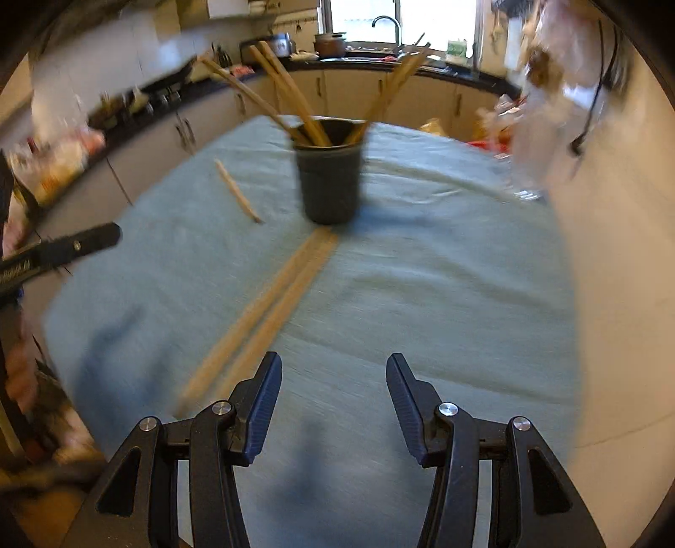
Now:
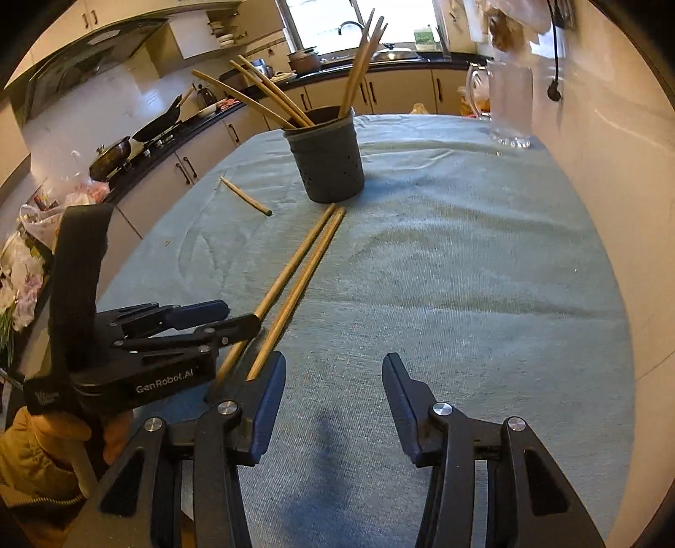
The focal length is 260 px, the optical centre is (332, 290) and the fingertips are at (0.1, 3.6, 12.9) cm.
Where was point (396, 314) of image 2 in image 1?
[368, 370]
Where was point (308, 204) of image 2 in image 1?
[300, 221]
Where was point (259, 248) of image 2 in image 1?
[242, 261]
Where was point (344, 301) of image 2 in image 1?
[320, 345]
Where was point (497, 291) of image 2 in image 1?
[469, 363]
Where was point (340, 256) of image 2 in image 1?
[324, 293]
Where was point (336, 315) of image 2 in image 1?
[310, 358]
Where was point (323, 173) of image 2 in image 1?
[321, 196]
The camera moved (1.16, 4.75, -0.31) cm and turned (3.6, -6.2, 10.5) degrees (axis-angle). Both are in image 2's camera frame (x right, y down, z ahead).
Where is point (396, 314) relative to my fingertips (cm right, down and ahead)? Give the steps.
Same point in image 1: (368, 370)
Lens distortion: small
Corrected for the turn = (368, 370) rotated by (-3.6, 6.2, -10.5) degrees = (414, 379)
Disparity in y = 379 − 314 = 65 px
Pixels from centre = 379 − 290 = 89 px
Depth = (focal length × move down − pixels from centre × move ahead) ÷ disparity = (260 × 4.75 − 89 × (-0.31)) ÷ 65 = (1235 − (-27.59)) ÷ 65 = 1262.59 ÷ 65 = 19.4 cm
Right of the camera ≈ 5.0 cm
Down from the camera ≈ 1.8 cm
Offset = (right, down, depth) − fingertips = (5.0, 1.8, 19.4) − (0.1, 3.6, 12.9) = (4.9, -1.8, 6.5) cm
Would closing now pinch that exact spot? no
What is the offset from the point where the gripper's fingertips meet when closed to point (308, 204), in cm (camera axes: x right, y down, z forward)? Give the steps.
Same point in image 1: (300, 221)
Lens distortion: small
Corrected for the turn = (300, 221) rotated by (-3.6, 6.2, -10.5) degrees = (318, 243)
Disparity in y = 243 − 204 = 39 px
Pixels from centre = 243 − 290 = -47 px
Depth = (focal length × move down − pixels from centre × move ahead) ÷ disparity = (260 × 4.75 − (-47) × (-0.31)) ÷ 39 = (1235 − 14.57) ÷ 39 = 1220.43 ÷ 39 = 31.3 cm
Right of the camera ≈ -3.0 cm
Down from the camera ≈ -10.8 cm
Offset = (right, down, depth) − fingertips = (-3.0, -10.8, 31.3) − (0.1, 3.6, 12.9) = (-3.1, -14.4, 18.4) cm
Would closing now pinch that exact spot? no
